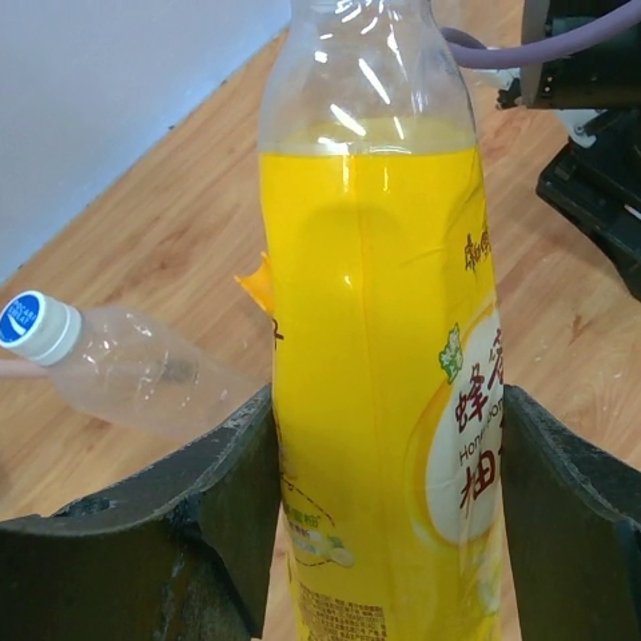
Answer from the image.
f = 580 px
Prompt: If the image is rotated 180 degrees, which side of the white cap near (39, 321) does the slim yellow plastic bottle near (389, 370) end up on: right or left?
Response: left

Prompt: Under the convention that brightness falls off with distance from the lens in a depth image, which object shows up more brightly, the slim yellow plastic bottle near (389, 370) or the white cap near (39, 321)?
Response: the slim yellow plastic bottle

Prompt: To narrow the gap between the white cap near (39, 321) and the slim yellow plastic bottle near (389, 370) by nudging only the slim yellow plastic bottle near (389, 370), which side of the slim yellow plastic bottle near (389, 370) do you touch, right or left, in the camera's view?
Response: right

